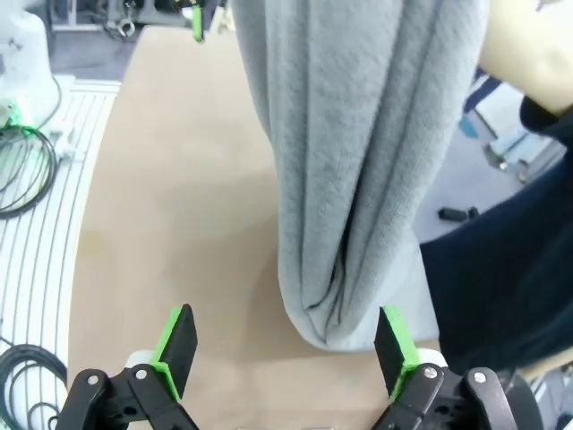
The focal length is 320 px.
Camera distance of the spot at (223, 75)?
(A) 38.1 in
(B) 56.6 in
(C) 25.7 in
(C) 25.7 in
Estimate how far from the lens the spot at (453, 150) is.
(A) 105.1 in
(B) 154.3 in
(A) 105.1 in
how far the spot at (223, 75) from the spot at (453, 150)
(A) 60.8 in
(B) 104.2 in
(B) 104.2 in
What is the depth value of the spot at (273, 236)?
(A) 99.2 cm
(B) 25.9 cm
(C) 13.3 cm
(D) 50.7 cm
(D) 50.7 cm
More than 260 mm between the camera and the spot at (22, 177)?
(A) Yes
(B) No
(A) Yes
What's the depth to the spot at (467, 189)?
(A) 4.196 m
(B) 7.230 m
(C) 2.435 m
(C) 2.435 m
